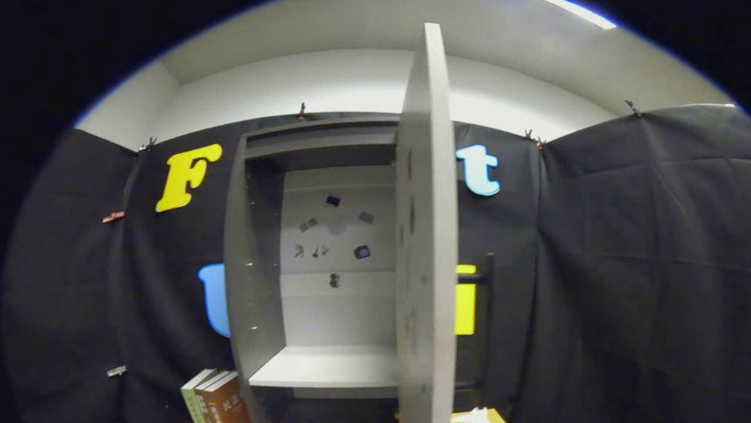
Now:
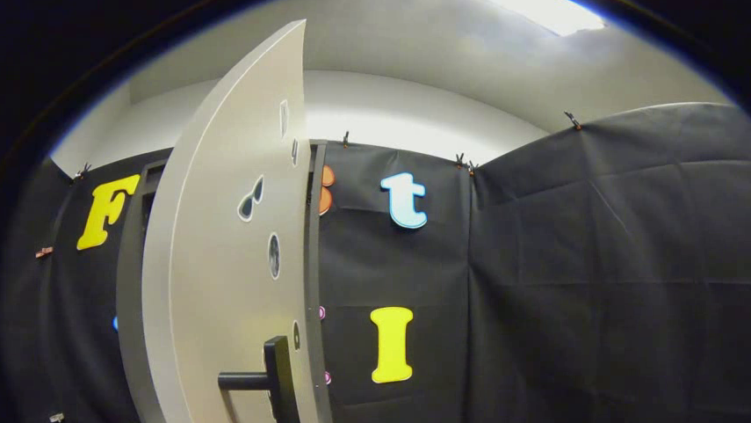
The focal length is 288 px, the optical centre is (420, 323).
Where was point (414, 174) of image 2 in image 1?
[486, 146]
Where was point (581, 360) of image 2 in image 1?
[635, 329]
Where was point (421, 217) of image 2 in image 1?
[494, 186]
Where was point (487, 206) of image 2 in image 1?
[556, 179]
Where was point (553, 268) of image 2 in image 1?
[617, 242]
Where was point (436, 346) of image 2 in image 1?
[504, 304]
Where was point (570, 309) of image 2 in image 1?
[629, 282]
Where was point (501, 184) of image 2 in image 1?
[570, 159]
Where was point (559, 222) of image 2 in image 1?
[623, 200]
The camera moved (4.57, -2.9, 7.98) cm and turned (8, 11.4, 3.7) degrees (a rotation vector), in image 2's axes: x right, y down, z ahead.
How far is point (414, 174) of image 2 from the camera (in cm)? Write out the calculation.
In image 1: (486, 146)
Lens distortion: too large to triangulate
Estimated depth ≈ 97.4 cm
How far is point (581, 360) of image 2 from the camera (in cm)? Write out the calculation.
In image 1: (635, 329)
Lens distortion: too large to triangulate
Estimated depth ≈ 71.3 cm
